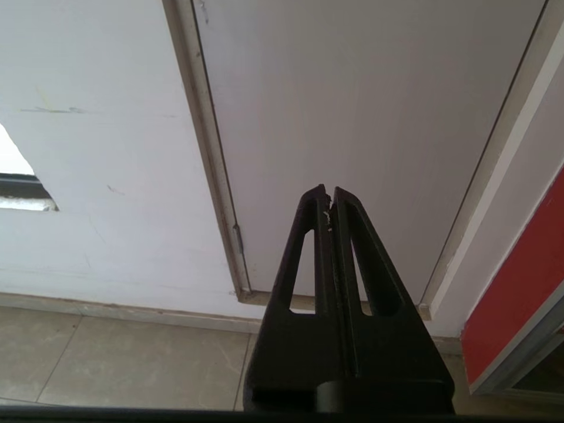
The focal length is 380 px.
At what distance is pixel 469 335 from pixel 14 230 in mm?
1223

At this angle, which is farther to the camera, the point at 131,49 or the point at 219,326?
the point at 219,326

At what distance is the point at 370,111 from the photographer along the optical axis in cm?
64.9

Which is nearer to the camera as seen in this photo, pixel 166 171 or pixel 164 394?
pixel 166 171

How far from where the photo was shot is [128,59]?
0.615 metres

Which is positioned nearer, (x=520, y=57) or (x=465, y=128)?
(x=520, y=57)

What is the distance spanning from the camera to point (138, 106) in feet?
2.219

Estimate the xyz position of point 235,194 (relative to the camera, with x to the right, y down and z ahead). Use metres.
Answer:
(-0.102, -0.037, 0.844)

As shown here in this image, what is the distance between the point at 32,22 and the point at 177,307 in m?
0.852

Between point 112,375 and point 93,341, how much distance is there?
0.148 meters

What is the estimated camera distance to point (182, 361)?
1191 millimetres

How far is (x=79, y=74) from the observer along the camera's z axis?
0.647 m

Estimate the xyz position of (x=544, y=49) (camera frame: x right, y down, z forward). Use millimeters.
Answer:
(374, -232, 535)

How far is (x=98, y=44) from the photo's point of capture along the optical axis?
1.978 feet

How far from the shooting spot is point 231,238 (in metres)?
0.958

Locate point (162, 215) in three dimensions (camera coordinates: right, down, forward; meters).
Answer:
(-0.273, 0.008, 0.885)

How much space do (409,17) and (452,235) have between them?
488mm

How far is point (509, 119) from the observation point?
2.036 ft

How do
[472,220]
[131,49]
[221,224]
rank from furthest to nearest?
[221,224] → [472,220] → [131,49]

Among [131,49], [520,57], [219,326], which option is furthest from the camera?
[219,326]

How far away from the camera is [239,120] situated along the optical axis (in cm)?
70.0

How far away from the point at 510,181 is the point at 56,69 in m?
0.804

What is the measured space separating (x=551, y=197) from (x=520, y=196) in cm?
5.1
